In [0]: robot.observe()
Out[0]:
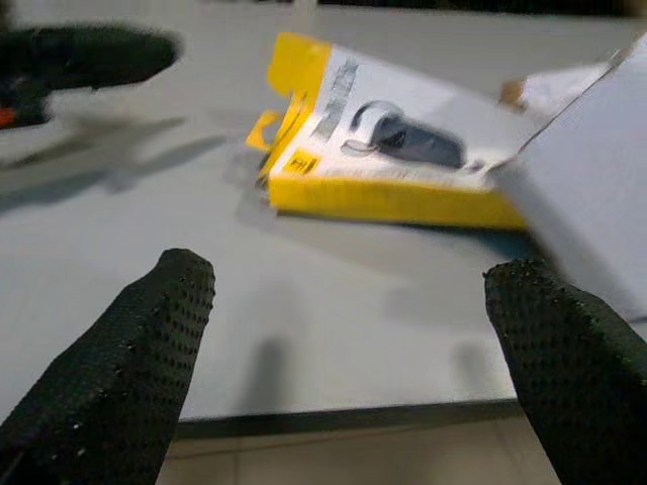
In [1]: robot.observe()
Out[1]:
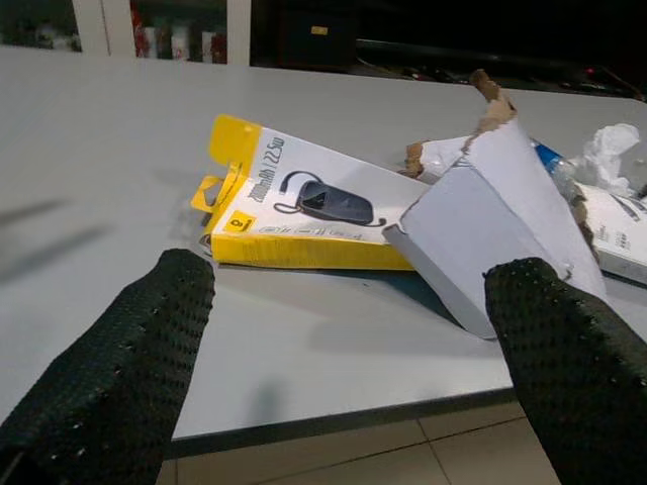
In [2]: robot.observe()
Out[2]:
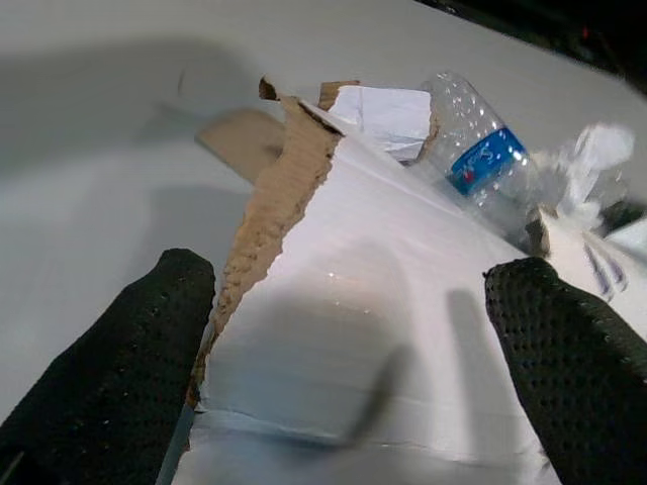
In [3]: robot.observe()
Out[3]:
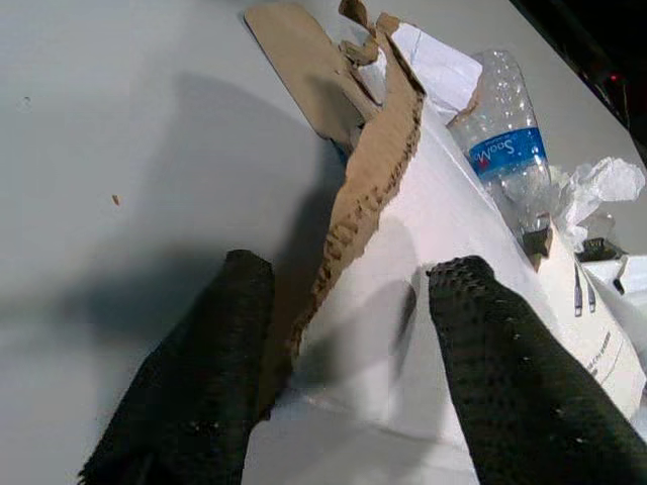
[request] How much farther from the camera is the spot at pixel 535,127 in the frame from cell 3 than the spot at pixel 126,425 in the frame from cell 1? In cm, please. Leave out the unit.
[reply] 22.3
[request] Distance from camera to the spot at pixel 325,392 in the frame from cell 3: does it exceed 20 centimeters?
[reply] no
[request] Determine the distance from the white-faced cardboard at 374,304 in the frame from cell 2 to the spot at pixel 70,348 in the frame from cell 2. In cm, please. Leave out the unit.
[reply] 7.4
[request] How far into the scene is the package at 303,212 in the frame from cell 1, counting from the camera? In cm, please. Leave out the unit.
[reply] 28.8
